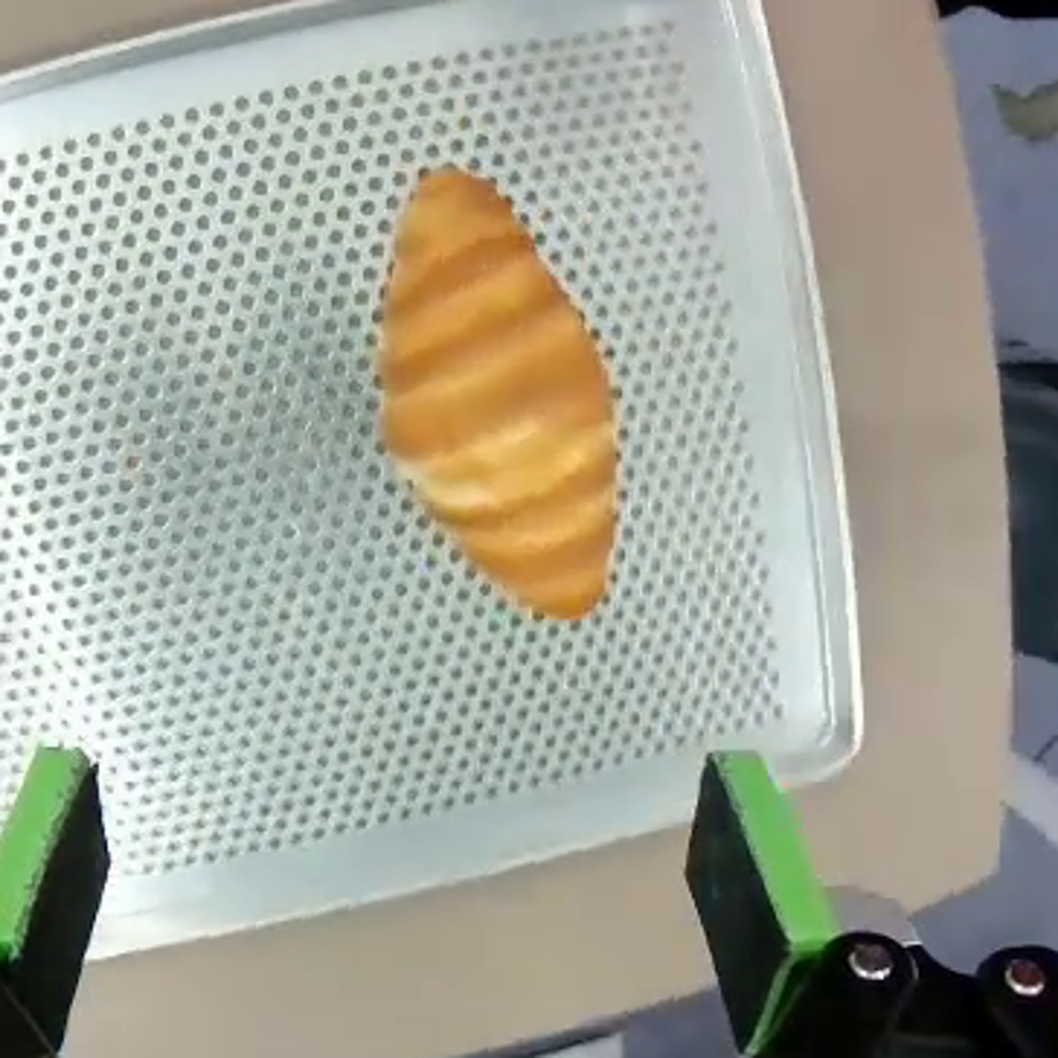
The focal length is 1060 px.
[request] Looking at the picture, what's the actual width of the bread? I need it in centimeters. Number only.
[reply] 6.9
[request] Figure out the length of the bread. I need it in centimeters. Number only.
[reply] 12.6
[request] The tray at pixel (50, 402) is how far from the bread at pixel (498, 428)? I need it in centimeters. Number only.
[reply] 14.7
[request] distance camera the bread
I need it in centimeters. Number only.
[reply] 30.2
